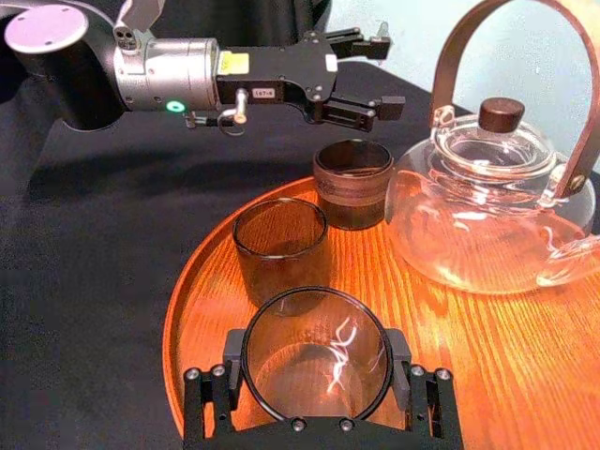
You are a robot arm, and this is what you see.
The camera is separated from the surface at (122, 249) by 34.8 centimetres.
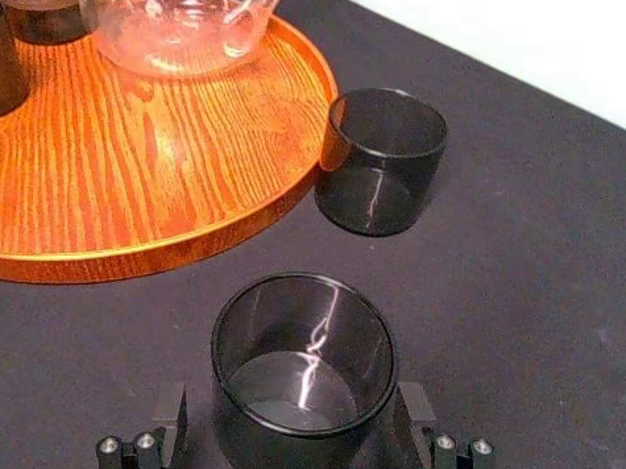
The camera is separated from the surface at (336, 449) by 17.8 centimetres.
